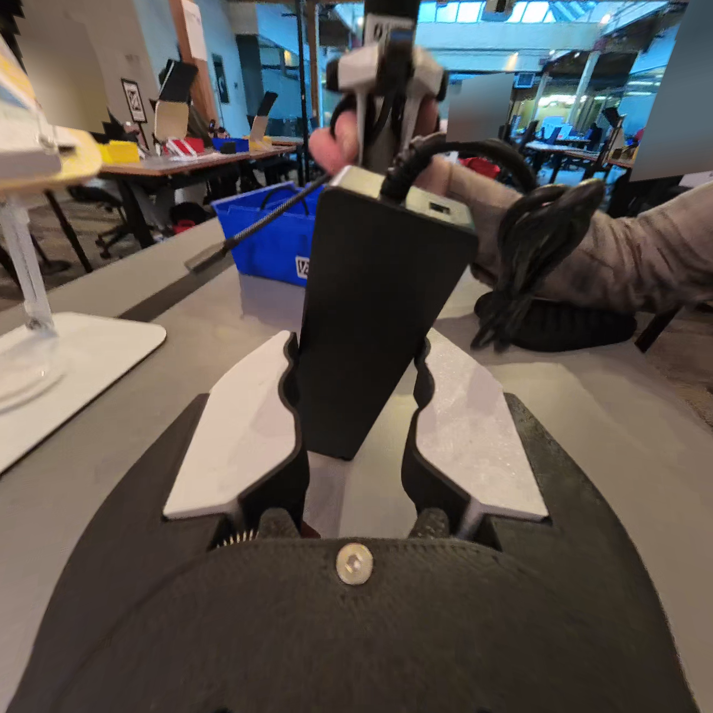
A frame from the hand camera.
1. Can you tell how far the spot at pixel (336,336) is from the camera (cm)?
approx. 12.1 cm
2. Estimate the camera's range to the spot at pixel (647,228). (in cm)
approx. 32.2 cm
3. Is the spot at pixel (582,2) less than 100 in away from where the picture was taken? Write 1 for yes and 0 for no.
0
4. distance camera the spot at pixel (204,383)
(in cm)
approx. 28.1 cm
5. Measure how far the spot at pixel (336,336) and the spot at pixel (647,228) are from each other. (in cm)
approx. 40.0 cm
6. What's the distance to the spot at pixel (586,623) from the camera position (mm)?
approx. 43 mm
